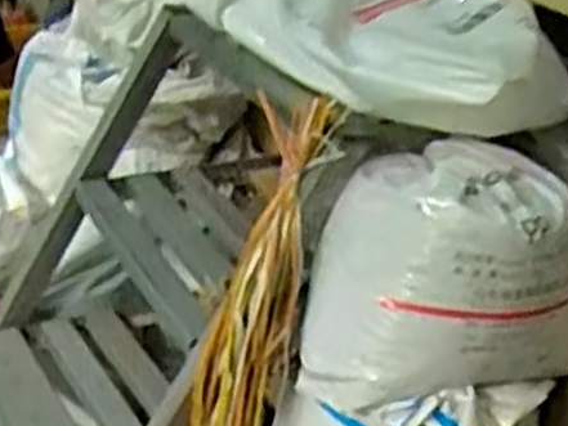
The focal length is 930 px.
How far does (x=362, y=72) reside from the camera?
1.128m

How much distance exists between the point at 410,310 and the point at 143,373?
0.916m

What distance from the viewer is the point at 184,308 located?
1788 mm

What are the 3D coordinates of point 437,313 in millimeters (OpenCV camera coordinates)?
(182, 119, 1112)

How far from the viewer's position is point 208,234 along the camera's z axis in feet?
5.801

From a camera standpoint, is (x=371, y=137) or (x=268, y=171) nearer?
(x=371, y=137)

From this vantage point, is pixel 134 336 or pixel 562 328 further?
pixel 134 336

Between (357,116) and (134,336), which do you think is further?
(134,336)

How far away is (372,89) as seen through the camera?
1137 mm

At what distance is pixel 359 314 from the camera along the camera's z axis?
114.3 centimetres

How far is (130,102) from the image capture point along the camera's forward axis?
1.572 meters

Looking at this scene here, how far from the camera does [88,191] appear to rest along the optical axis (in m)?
1.592

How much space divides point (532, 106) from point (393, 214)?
0.306 meters

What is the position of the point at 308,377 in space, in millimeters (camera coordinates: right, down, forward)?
(31, 214, 1204)

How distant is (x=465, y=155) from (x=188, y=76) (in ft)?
1.961

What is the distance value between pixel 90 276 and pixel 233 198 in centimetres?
30.6

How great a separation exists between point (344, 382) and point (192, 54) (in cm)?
69.8

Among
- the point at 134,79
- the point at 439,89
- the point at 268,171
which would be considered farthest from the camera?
the point at 268,171

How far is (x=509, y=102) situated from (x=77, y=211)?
0.795 metres

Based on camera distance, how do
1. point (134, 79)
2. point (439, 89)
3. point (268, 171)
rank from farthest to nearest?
point (268, 171)
point (134, 79)
point (439, 89)

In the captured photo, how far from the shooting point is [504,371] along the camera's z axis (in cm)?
117.5

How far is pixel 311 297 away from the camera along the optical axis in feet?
3.894

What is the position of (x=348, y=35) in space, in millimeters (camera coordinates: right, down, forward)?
(91, -253, 1321)
